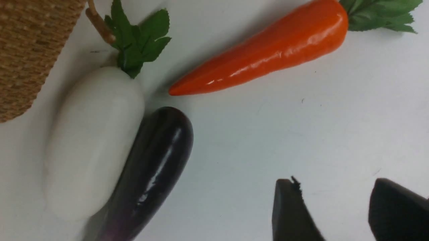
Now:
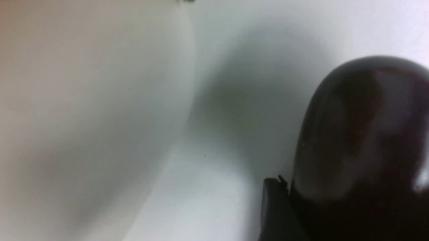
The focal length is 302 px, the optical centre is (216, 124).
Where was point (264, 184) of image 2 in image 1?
on the gripper
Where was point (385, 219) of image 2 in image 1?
on the gripper
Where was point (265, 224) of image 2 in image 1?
on the gripper
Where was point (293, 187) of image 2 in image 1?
on the gripper
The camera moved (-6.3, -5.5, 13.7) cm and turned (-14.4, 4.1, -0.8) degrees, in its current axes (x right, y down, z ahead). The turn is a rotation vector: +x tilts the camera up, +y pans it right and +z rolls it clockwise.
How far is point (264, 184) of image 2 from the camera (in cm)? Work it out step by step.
Match in image 1: it moves with the camera, so can't triangulate
Depth ≈ 11.2 cm
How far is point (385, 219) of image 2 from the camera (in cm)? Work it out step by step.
Match in image 1: it moves with the camera, so can't triangulate
Depth ≈ 7.7 cm
